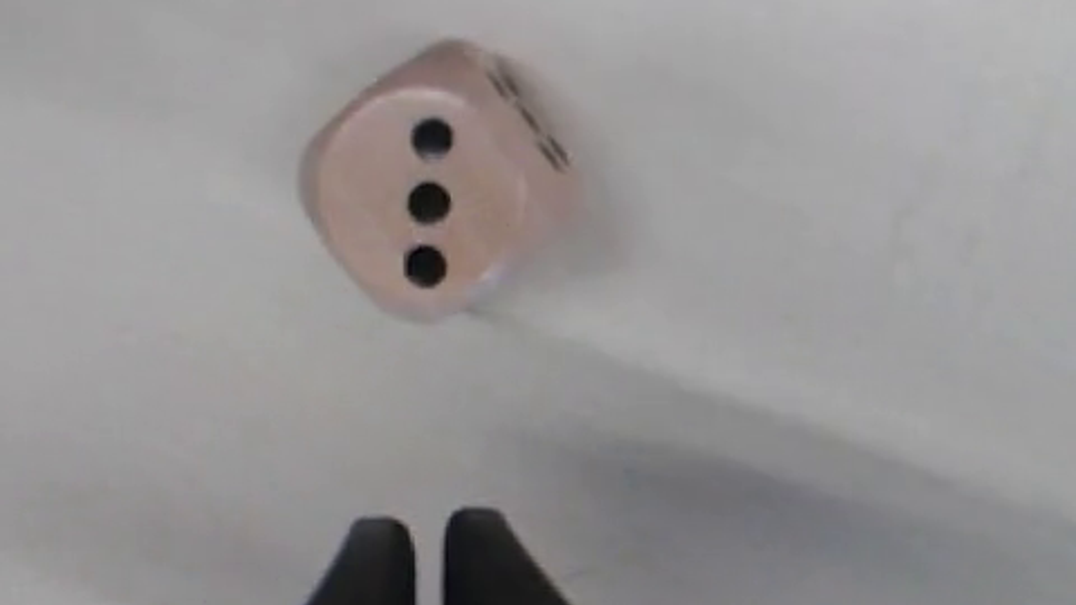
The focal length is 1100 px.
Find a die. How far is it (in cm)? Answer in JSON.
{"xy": [436, 180], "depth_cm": 13.9}
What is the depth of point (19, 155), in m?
0.183
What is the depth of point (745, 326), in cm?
16.1
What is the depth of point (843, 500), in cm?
16.3
